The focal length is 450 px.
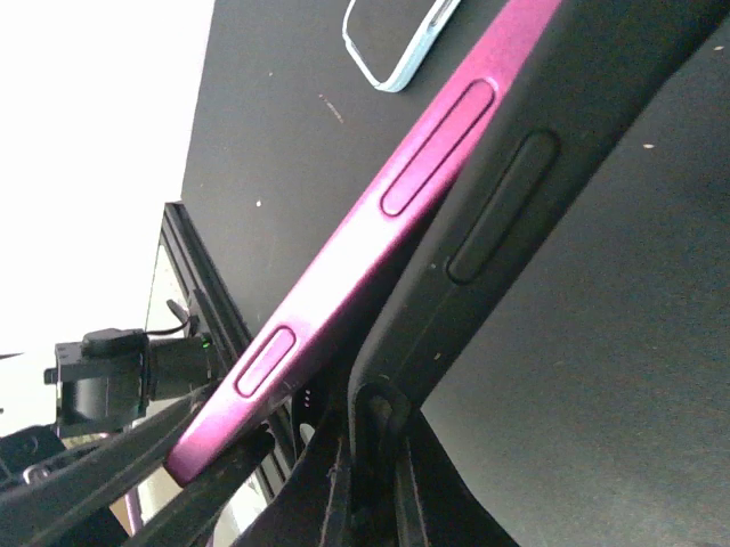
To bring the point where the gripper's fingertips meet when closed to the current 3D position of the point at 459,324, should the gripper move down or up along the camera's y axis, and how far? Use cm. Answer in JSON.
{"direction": "up", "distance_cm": 2.7}

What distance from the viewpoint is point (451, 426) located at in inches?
8.70

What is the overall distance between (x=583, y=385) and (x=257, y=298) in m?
0.303

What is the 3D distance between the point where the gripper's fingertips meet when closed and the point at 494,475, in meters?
0.132

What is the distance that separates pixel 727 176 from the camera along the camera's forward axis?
0.132 m

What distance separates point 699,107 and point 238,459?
6.55 inches

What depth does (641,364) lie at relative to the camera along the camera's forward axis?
0.152 metres

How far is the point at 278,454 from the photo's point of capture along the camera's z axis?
36.9cm

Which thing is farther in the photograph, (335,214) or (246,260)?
(246,260)

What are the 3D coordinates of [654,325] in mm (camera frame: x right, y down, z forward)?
(98, 17, 148)

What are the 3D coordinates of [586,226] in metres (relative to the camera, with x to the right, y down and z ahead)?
(0.085, -0.018, 0.167)

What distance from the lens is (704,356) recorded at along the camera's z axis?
13.7cm

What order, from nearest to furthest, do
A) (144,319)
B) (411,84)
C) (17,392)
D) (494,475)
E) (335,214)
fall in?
(494,475) < (411,84) < (335,214) < (17,392) < (144,319)

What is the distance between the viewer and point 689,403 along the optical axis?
14.0 centimetres

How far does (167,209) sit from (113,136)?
0.122 metres

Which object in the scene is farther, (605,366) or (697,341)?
(605,366)

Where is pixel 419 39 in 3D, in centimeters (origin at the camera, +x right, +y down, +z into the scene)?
(3.0, -12.0, 22.5)

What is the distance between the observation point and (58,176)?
1.947 ft

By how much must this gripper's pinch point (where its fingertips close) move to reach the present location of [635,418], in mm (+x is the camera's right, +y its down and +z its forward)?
(93, 17, 58)

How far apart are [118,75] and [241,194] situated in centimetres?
28.5

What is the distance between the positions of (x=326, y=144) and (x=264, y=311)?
0.163 metres

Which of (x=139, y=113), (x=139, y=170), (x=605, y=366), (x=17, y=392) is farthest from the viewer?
(x=139, y=170)

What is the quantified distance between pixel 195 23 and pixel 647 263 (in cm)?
61.6

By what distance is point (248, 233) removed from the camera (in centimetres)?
42.9

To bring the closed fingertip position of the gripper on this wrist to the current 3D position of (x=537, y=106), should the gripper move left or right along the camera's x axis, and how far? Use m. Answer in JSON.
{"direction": "right", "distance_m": 0.017}

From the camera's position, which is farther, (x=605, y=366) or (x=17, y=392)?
(x=17, y=392)

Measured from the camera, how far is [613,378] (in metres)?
0.159
